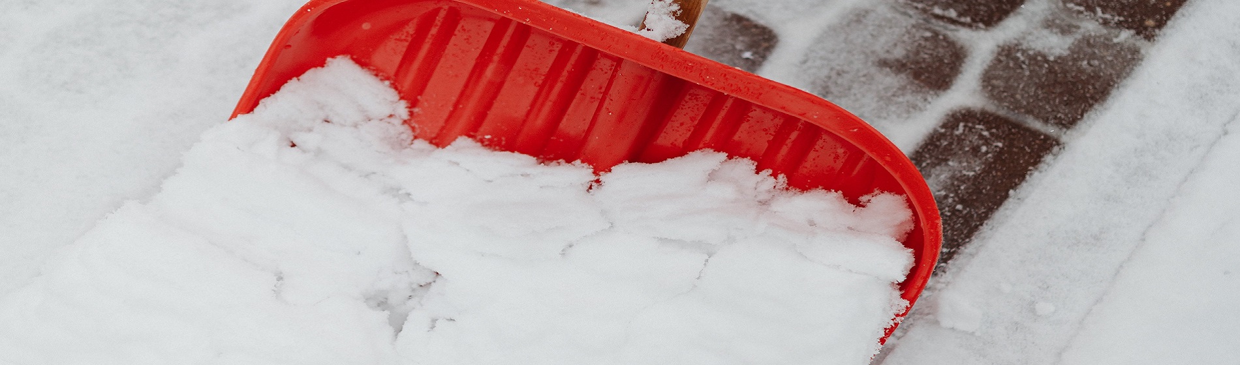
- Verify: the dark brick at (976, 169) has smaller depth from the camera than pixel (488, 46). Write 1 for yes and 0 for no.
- 0
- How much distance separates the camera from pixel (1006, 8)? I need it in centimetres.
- 50.8 centimetres.
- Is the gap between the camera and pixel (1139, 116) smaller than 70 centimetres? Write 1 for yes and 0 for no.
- 1
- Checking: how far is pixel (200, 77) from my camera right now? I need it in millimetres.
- 510 millimetres.
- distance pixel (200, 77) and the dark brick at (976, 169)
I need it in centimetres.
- 54.9 centimetres.
